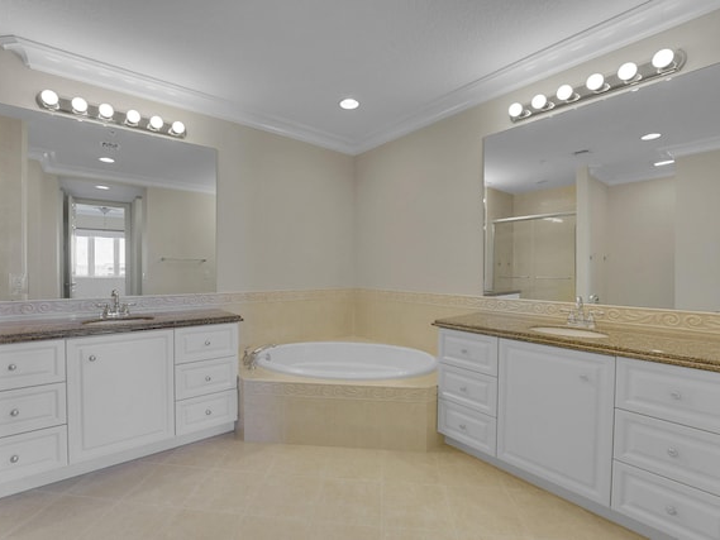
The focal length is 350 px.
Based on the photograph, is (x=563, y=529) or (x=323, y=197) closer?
(x=563, y=529)

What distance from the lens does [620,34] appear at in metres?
1.99

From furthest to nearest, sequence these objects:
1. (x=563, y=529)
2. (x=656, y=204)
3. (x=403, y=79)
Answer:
(x=403, y=79) > (x=656, y=204) > (x=563, y=529)

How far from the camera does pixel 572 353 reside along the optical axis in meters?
1.76

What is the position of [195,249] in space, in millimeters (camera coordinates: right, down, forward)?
(-1321, -163, 2746)

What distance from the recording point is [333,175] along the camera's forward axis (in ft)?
12.0

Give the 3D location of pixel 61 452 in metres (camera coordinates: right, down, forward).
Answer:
(-1.61, 0.98, 1.81)

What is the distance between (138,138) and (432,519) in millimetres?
3062

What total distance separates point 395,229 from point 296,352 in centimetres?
148

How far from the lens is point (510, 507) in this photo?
1.81 metres

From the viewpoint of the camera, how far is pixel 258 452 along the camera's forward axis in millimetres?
2278

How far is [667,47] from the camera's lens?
6.22 feet

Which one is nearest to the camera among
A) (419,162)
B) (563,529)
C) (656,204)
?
(563,529)

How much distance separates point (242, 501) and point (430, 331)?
187 cm

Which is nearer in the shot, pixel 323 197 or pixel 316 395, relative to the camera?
pixel 316 395

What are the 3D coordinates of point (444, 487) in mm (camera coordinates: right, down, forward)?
(463, 1201, 1955)

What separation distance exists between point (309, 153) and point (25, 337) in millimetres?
2582

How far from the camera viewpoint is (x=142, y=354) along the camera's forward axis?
2.07 metres

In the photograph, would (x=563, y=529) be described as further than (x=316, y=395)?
No

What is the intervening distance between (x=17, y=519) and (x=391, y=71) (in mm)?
3236

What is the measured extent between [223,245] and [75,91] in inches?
55.0

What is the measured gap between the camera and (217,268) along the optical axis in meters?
2.85

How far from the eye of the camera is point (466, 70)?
2.41 m
